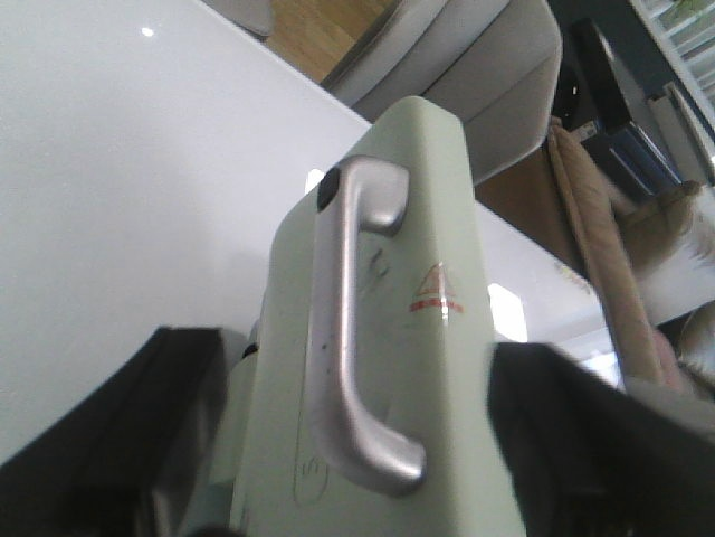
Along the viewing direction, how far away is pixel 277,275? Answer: 0.358 m
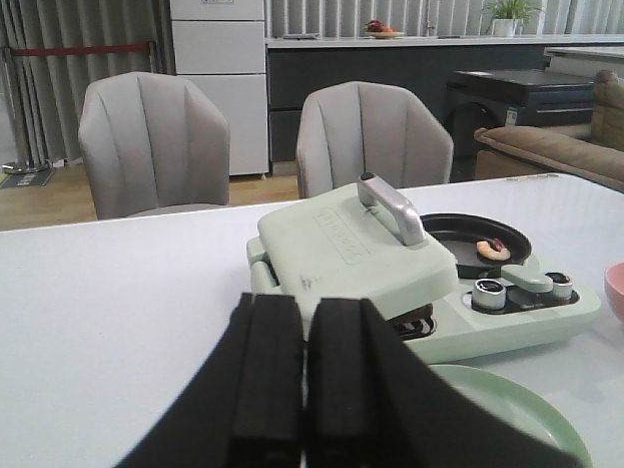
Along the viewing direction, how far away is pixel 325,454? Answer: 0.079 m
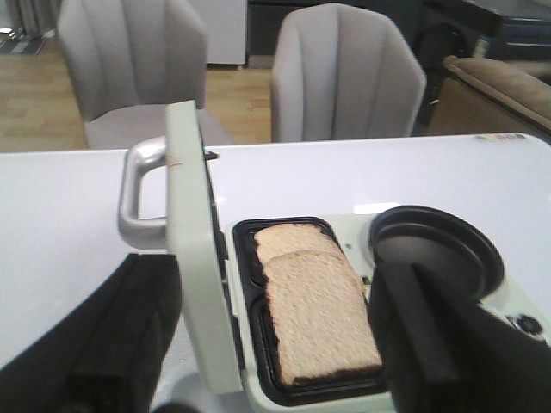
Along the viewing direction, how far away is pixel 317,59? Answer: 1.297 m
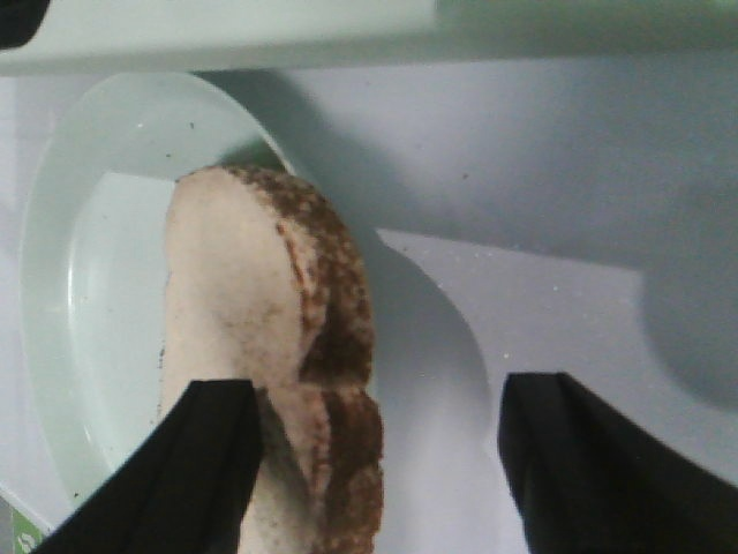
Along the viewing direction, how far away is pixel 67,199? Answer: 0.229 m
